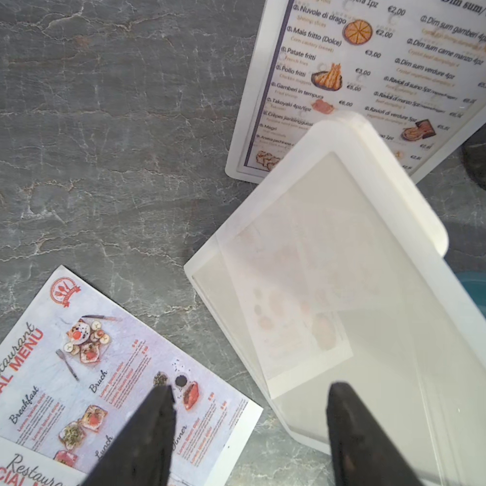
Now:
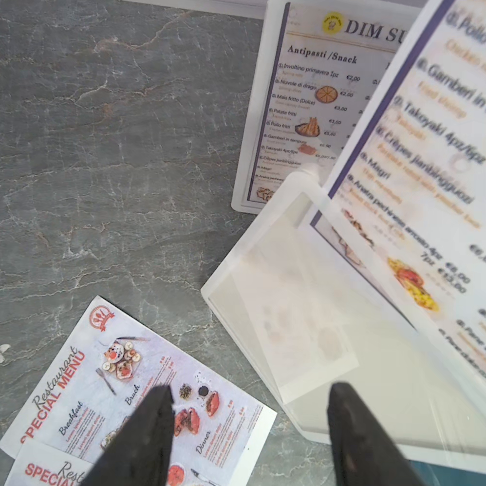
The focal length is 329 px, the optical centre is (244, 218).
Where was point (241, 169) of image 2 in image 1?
[240, 126]
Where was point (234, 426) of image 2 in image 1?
[214, 422]
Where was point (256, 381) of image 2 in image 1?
[241, 372]
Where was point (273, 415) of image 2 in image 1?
[258, 411]
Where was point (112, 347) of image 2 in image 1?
[76, 327]
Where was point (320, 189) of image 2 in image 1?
[356, 148]
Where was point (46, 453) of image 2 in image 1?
out of view
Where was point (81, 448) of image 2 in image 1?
[35, 439]
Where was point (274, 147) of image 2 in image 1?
[283, 101]
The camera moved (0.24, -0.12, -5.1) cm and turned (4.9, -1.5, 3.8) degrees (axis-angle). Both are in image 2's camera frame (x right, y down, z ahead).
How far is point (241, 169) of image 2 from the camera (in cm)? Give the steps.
Match in image 1: (240, 126)
Lens distortion: small, but non-square pixels can throw off triangulation
Estimated depth ≈ 31.9 cm
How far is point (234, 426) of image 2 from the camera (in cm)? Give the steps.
Match in image 1: (214, 422)
Lens distortion: small, but non-square pixels can throw off triangulation
Estimated depth ≈ 31.4 cm
